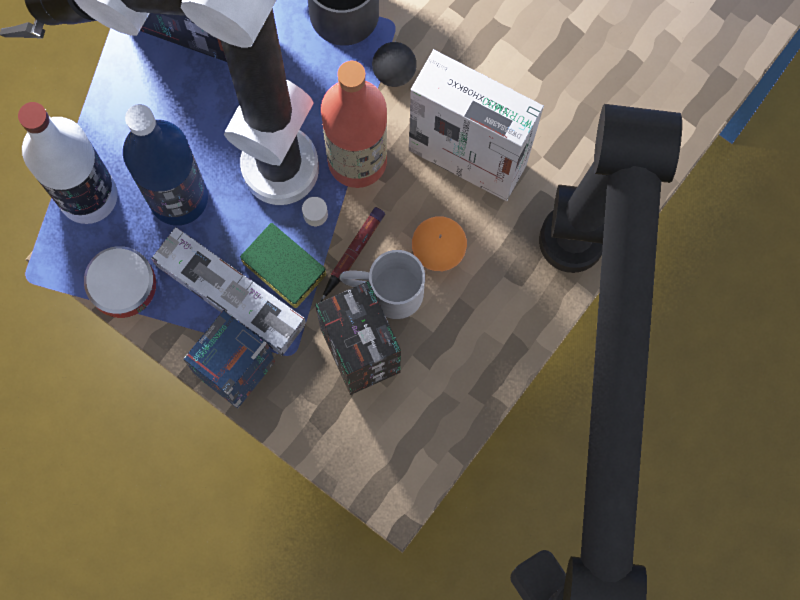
<question>What's the depth to the sponge at [283, 265], in m?</question>
<answer>1.85</answer>
<question>What's the distance from my viewpoint to the bottle at [355, 128], in m?</question>
<answer>1.70</answer>
<question>Does the mug at [393, 282] sit beyond the 1 m mark from the camera? Write 1 for yes and 0 for no.</question>
<answer>1</answer>
<question>How far from the camera would you say the ball at [394, 64] is, in m?</question>
<answer>1.88</answer>
